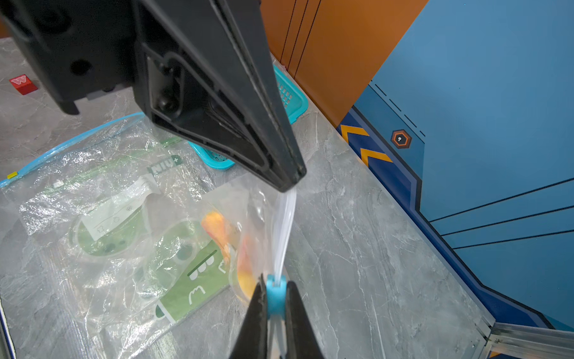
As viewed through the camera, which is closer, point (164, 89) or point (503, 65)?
point (164, 89)

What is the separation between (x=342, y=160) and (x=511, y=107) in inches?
12.14

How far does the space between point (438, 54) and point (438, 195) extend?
0.903ft

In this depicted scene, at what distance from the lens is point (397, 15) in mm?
386

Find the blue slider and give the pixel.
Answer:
[275,298]

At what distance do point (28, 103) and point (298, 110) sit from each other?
573mm

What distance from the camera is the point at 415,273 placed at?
0.502 meters

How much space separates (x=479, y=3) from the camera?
0.309m

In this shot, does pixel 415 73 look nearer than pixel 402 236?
Yes

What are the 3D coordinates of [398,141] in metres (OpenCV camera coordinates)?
(0.256, -0.083, 0.506)

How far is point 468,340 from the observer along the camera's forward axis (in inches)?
18.81

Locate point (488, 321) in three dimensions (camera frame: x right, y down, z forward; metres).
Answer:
(0.456, 0.299, 0.521)

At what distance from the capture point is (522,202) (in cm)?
38.9

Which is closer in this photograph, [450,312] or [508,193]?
[508,193]

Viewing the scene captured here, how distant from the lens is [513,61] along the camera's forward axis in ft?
1.029

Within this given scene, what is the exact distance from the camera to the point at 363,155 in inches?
23.85

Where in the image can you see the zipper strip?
(285, 229)

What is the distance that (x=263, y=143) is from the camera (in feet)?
0.284

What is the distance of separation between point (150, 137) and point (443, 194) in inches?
25.86
